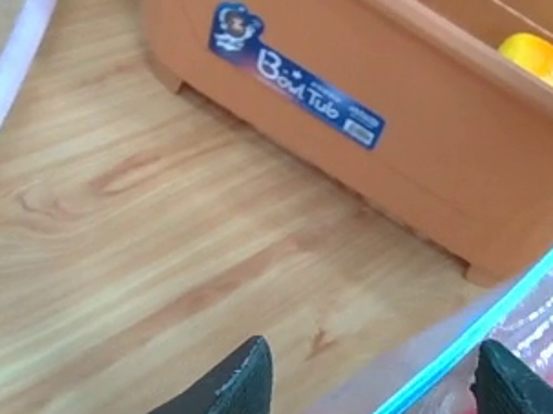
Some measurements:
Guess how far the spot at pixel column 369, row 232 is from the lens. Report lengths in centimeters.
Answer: 47.9 centimeters
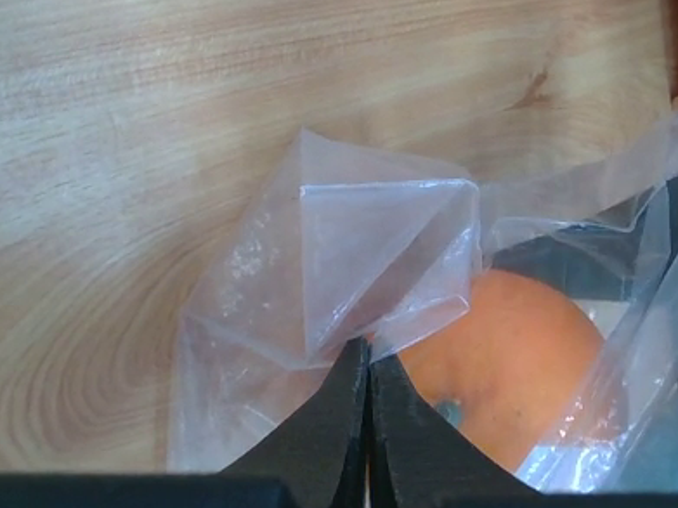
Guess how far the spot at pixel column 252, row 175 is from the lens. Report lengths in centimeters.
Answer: 16.8 centimeters
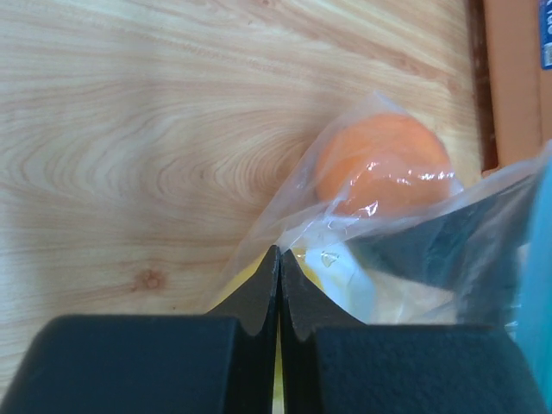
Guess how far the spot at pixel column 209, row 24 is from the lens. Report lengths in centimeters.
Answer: 17.2 centimeters
